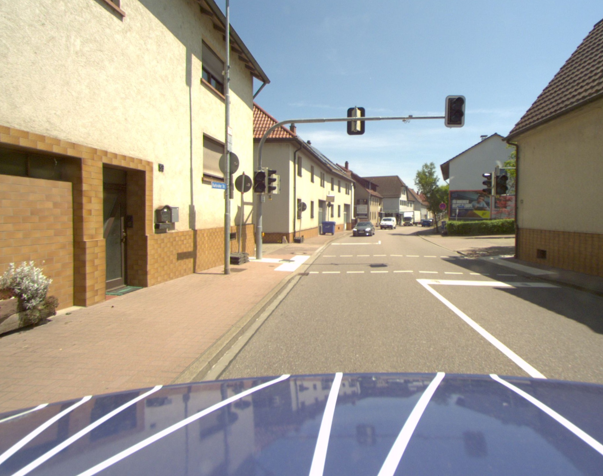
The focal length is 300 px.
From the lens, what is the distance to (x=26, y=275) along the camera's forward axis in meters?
4.43

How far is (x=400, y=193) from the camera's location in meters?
68.7

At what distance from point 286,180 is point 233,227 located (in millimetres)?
7977

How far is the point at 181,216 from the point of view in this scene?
775cm

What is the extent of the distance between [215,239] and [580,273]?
10440mm

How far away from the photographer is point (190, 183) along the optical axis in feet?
26.2

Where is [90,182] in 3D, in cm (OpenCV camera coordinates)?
(-334, -92, 532)

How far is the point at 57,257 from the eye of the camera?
16.6ft

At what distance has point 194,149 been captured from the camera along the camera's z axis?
8079 mm

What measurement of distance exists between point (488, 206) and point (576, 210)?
21283 millimetres

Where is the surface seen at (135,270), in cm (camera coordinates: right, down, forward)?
(-322, 63, 655)

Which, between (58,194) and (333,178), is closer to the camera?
(58,194)

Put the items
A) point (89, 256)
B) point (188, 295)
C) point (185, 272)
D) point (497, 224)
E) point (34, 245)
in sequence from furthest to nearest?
point (497, 224) → point (185, 272) → point (188, 295) → point (89, 256) → point (34, 245)

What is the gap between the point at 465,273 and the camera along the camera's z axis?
8.45 metres

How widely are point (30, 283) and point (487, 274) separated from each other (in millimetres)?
9843

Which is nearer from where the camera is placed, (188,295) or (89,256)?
(89,256)

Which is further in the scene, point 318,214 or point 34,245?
point 318,214

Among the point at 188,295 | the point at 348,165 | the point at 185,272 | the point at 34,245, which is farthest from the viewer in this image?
the point at 348,165

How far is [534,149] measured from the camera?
9216 mm

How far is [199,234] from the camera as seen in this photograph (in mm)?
8458

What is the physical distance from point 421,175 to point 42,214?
2893cm

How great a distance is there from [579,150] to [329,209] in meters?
23.0

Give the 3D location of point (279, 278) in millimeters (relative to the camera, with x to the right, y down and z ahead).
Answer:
(-518, 1101, 8544)
